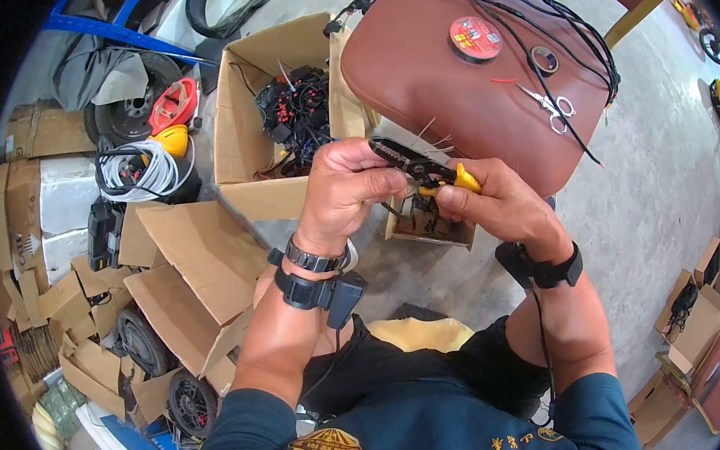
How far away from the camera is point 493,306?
76.1 cm

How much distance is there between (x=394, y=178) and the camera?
8.82 inches

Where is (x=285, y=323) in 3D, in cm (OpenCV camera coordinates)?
(-8.9, 11.4, 28.0)

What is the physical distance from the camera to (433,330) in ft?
1.760

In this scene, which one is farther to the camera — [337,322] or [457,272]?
[457,272]

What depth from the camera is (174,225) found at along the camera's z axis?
0.609 metres

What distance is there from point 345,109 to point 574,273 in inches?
20.73

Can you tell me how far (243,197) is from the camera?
58.1cm

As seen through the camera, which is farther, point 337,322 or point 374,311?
point 374,311

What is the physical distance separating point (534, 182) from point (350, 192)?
24.7 centimetres

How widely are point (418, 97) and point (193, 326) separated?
2.991 feet

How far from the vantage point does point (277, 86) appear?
0.682 m

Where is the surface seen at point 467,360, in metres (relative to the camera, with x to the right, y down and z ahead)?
(0.198, 0.252, 0.406)

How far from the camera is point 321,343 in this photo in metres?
0.370

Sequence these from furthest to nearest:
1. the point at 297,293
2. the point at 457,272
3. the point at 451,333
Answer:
the point at 457,272, the point at 451,333, the point at 297,293

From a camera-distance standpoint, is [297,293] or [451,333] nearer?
[297,293]

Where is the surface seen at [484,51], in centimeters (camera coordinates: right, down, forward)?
(15.6, -23.0, 25.5)

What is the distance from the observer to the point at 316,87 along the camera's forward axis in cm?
63.2

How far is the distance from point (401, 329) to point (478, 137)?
0.452 m

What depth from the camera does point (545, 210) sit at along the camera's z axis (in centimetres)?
20.4

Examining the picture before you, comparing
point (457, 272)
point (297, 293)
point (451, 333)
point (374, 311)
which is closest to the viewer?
point (297, 293)

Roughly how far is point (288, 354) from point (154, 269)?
0.845m

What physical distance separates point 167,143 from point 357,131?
77.5 centimetres
